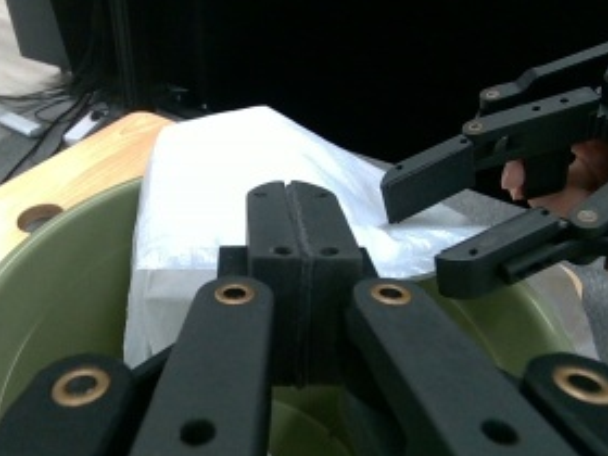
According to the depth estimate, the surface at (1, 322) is 0.164 m from the camera.
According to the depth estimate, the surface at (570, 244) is 0.166 m from the camera.
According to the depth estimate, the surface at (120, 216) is 0.217 m from the camera.
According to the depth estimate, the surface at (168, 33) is 1.586 m from the camera.
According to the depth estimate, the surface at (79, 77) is 1.784 m from the camera.
